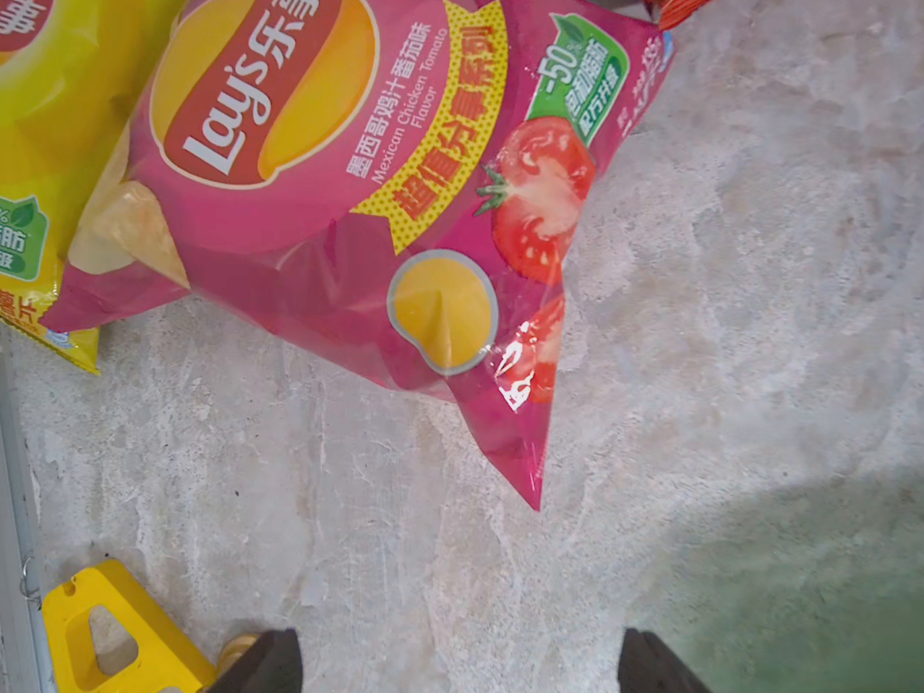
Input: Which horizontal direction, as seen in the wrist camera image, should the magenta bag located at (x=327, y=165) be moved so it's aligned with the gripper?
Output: right
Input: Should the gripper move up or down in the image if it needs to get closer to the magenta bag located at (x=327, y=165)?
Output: up
